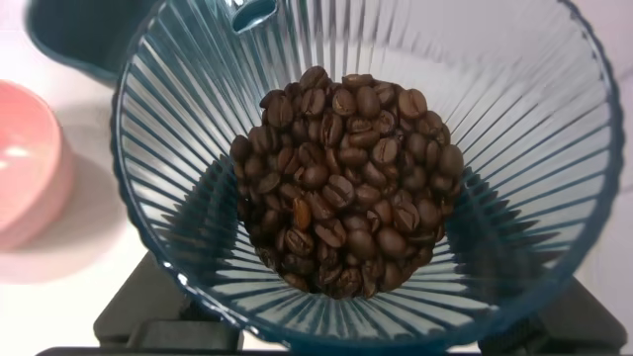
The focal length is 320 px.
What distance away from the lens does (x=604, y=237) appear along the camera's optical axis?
32.8 centimetres

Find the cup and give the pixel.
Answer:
(198, 118)

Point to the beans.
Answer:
(340, 178)

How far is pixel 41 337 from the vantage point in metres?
0.251

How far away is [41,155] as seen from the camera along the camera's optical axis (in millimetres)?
292

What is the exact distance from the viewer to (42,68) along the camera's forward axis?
0.344 meters

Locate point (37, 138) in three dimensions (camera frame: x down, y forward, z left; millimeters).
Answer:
(-39, 288, 252)

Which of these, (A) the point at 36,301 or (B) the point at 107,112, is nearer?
(A) the point at 36,301

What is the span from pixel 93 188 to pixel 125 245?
2.62 inches

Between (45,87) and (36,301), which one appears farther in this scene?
(45,87)

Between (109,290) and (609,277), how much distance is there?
46.4 cm

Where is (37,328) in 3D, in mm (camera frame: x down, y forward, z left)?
(117, 253, 221)

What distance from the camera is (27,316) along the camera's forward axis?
25.5 centimetres

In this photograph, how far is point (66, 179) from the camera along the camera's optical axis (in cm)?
26.2

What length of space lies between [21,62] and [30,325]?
274 millimetres

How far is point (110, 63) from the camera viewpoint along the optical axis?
0.327 meters

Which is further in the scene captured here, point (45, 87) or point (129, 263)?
point (45, 87)

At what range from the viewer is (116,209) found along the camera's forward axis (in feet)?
0.979

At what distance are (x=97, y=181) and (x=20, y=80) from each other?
15.0 cm
